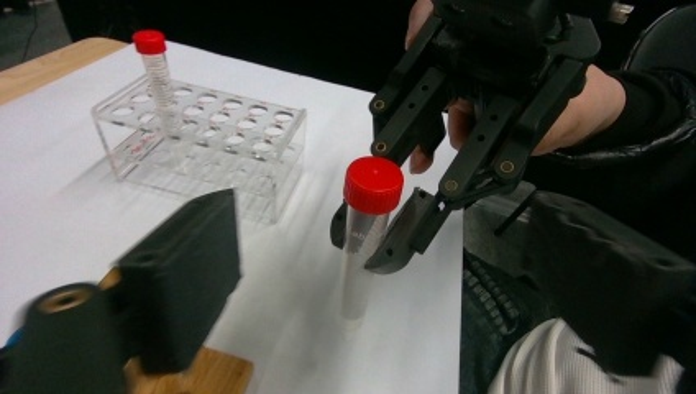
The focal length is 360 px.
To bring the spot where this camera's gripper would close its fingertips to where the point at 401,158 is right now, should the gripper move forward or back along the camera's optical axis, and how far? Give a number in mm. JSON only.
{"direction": "forward", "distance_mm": 58}

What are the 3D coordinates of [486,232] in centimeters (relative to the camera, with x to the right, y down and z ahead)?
(49.4, 12.4, 126.9)

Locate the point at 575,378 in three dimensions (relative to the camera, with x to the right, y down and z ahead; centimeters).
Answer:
(16.3, 13.0, 25.3)

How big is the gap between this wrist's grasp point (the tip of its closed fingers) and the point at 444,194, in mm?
42

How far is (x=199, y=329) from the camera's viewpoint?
0.080 metres

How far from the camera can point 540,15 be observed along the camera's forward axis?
0.127 m

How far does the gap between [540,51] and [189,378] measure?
24.2 cm

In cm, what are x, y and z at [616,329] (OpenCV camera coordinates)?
(4.9, 2.4, 6.4)

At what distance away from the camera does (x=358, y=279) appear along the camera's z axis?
6.34 inches

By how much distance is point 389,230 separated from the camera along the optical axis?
0.484 feet

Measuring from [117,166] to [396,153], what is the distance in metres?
0.273

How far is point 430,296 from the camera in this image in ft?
0.933

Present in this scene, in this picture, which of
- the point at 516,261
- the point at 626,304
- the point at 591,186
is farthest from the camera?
the point at 516,261

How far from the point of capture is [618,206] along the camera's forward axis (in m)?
0.288

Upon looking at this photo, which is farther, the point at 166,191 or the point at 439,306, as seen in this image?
the point at 166,191

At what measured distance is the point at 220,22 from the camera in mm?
1041

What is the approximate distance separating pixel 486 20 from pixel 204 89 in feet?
0.865

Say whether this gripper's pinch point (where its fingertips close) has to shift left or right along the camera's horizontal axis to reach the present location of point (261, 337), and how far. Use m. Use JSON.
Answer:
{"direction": "left", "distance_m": 0.068}

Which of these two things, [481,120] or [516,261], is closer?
[481,120]

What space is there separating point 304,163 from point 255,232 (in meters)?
0.106

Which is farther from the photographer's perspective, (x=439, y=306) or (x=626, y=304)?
(x=439, y=306)

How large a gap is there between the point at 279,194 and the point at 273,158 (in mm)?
57

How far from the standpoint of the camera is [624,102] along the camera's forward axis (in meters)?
0.237

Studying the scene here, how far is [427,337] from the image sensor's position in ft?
0.849

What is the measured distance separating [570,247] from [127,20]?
1.546 metres

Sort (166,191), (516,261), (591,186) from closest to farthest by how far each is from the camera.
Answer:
1. (591,186)
2. (166,191)
3. (516,261)

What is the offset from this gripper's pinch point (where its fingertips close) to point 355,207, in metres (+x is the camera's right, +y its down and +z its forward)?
(-0.007, -0.004, 0.014)
